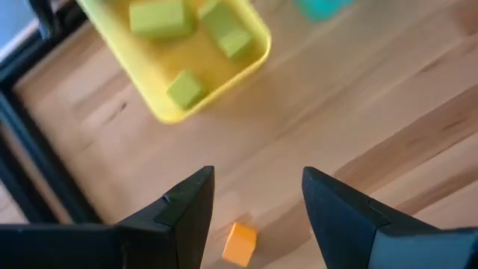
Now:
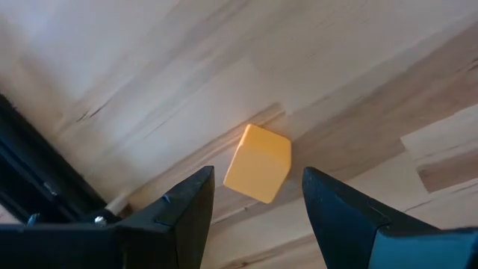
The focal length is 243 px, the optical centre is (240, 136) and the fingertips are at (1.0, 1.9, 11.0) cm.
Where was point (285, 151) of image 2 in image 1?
[253, 238]
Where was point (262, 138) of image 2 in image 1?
[241, 231]
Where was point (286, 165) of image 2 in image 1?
[253, 245]
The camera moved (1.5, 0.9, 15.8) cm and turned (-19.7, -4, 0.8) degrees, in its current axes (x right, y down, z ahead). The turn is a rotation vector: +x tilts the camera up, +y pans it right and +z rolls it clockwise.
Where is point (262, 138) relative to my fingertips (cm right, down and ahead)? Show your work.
Same point in image 1: (241, 231)
Lens distortion: small
Corrected for the turn = (241, 231) rotated by (19.7, 4, -0.8) degrees = (258, 143)
Shift in y = 143 - 138 = 5 px, too small to triangulate
Estimated depth ≈ 13.4 cm
Right of the camera = (x - centre x) × depth / focal length = (262 - 240) × 13.4 / 243 = 1.2 cm
Down from the camera = (y - centre y) × depth / focal length = (138 - 136) × 13.4 / 243 = 0.1 cm
Offset = (right, down, depth) - fingertips = (1.2, 0.1, 13.4) - (1.0, 1.9, 11.0) = (0.2, -1.8, 2.4) cm
Between the fingers? no
